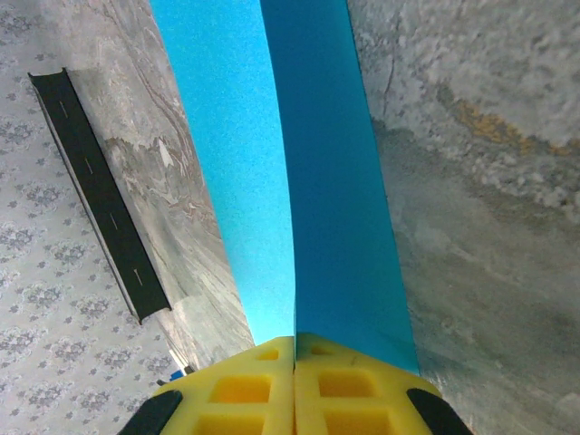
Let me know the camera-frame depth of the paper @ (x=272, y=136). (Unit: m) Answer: 0.090 m
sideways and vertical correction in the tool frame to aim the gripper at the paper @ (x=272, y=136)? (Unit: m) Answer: left: 0.006 m, up: 0.052 m
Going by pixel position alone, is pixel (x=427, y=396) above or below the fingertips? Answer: below
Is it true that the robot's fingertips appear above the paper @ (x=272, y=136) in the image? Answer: no
